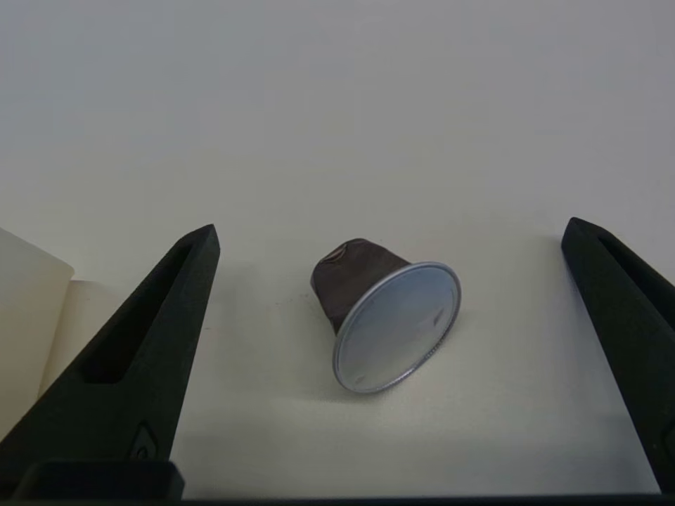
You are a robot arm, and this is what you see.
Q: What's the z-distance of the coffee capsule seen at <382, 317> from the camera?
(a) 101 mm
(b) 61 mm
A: (a)
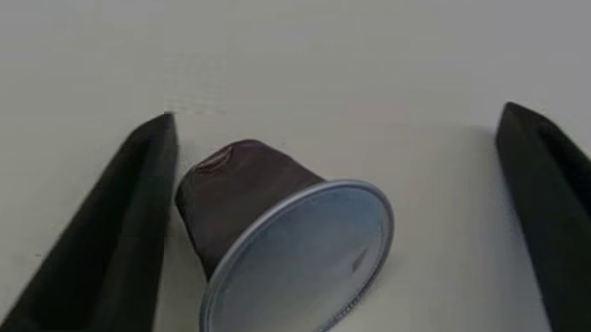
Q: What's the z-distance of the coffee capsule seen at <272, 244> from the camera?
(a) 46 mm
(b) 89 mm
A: (b)
